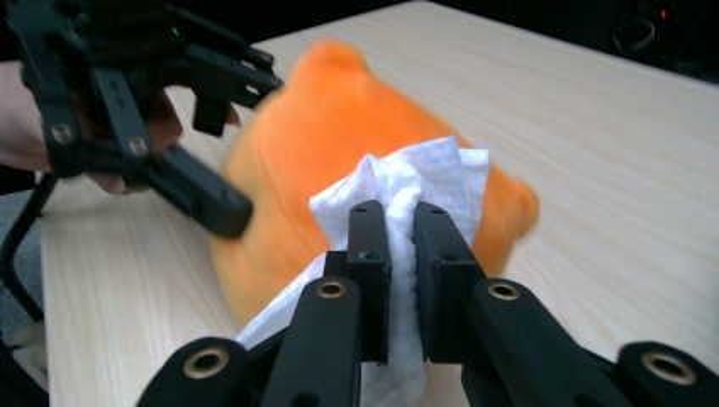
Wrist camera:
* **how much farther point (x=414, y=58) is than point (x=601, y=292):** 10.2 inches
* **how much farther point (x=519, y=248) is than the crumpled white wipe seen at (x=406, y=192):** 5.2 inches
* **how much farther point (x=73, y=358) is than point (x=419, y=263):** 4.4 inches
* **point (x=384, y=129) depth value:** 5.4 inches
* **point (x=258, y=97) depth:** 7.6 inches
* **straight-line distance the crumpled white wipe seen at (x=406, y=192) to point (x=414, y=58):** 16.3 inches
